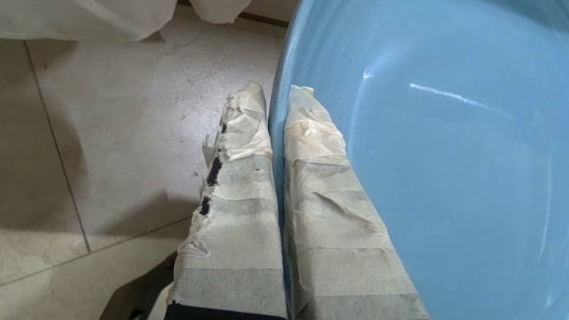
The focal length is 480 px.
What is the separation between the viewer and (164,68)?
2.118ft

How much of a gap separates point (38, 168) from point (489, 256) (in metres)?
0.56

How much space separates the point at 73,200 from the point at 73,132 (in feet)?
0.30

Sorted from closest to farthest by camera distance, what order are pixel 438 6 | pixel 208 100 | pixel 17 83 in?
pixel 438 6 < pixel 17 83 < pixel 208 100

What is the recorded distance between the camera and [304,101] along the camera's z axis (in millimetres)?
123

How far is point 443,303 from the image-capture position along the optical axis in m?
0.17

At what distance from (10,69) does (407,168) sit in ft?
1.84

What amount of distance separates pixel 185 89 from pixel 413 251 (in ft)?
1.77

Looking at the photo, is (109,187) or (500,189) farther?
(109,187)

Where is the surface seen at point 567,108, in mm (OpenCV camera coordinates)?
(111, -21, 198)

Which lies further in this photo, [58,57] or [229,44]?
[229,44]

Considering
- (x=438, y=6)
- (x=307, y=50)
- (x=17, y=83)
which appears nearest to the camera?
(x=307, y=50)

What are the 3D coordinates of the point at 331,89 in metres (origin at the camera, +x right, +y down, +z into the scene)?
(0.015, -0.023, 0.154)

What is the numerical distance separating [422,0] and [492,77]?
0.136 feet

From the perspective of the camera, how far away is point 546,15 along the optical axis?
19.0 cm

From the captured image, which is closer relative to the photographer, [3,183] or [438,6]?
[438,6]

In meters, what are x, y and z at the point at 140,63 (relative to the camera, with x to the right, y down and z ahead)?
(-0.198, -0.133, 0.630)

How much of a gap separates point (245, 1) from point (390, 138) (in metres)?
0.36

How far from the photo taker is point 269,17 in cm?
65.5

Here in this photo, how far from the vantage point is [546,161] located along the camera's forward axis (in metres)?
0.20

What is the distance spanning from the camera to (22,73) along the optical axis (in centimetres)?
56.6

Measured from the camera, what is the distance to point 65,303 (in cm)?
61.1

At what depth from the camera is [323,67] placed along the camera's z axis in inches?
5.94
